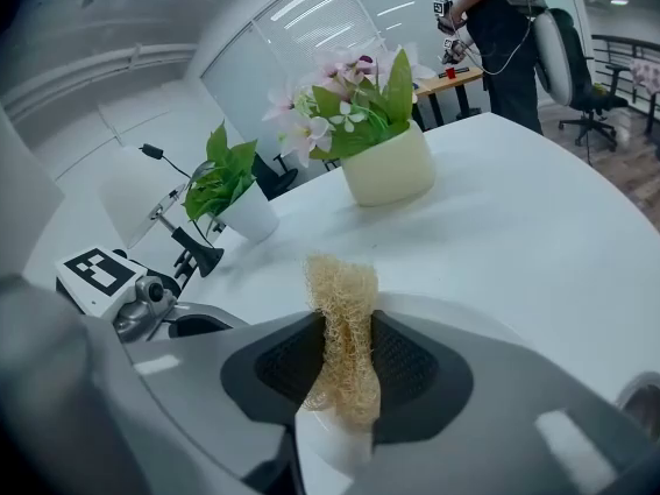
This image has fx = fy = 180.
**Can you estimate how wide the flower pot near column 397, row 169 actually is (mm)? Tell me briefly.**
The flower pot near column 397, row 169 is roughly 69 mm across.

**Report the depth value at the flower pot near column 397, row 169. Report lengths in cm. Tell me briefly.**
The camera sees the flower pot near column 397, row 169 at a depth of 19.6 cm.

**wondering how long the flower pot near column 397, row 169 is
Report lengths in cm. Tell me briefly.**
The real-world length of the flower pot near column 397, row 169 comes to approximately 11.1 cm.

